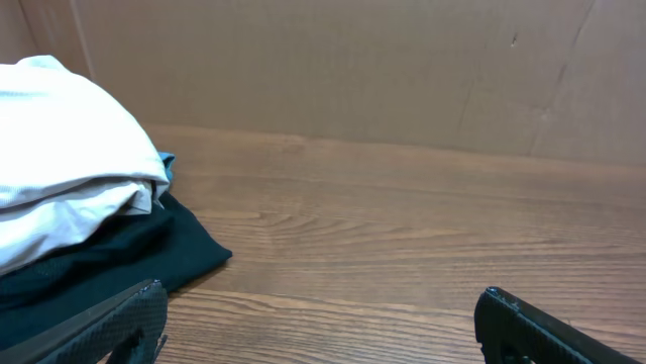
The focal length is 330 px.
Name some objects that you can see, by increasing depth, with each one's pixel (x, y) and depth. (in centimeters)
- white cloth: [75, 159]; 24.3 cm
- black cloth: [169, 245]; 29.7 cm
- blue cloth: [168, 159]; 42.7 cm

